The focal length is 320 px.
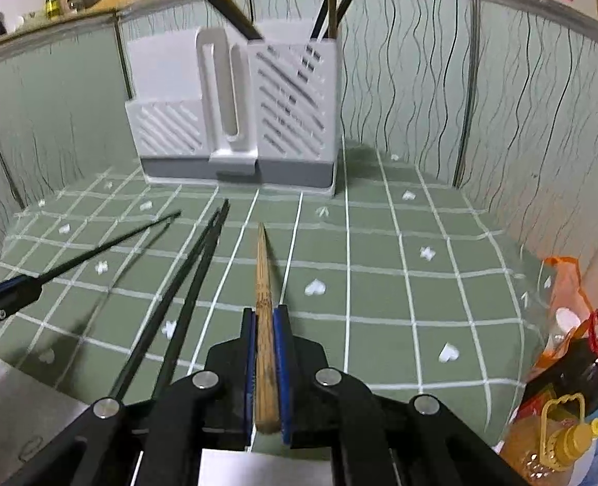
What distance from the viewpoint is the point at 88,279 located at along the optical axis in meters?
0.240

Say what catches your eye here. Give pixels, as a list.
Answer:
- wooden chopstick (263,274)

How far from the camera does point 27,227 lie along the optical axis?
29.8 centimetres

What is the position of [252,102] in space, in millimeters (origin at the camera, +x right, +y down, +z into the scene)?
(-43, -138, 288)

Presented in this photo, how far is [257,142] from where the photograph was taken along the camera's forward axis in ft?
1.025

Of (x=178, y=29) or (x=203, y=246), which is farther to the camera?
(x=178, y=29)

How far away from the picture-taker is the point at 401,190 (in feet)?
1.155

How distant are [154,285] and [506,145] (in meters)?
0.625

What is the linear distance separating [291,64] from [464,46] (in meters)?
0.410

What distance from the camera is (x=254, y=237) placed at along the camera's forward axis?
28.5 centimetres

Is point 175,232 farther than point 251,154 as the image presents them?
No

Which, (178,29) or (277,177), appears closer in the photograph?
(277,177)

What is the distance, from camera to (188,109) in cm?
29.9

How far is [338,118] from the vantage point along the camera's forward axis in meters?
0.292

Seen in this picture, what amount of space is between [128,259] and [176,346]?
11.1 cm

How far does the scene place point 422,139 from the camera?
587mm

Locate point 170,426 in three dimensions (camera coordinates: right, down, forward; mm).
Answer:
(-28, 42, 58)

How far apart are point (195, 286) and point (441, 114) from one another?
549 millimetres
